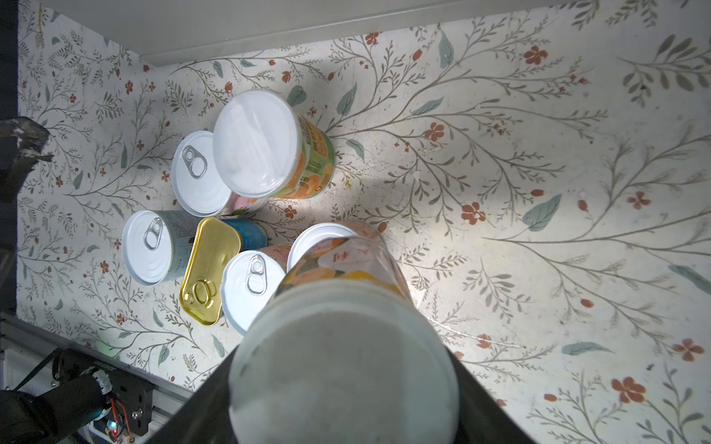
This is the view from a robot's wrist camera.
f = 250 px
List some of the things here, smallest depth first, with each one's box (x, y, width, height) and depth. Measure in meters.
pull-tab tin can: [220, 244, 71, 91]; 0.222 m
pull-tab tin can: [171, 131, 96, 87]; 0.237 m
gold rectangular tin: [180, 217, 62, 108]; 0.247 m
pull-tab tin can: [122, 210, 78, 76]; 0.256 m

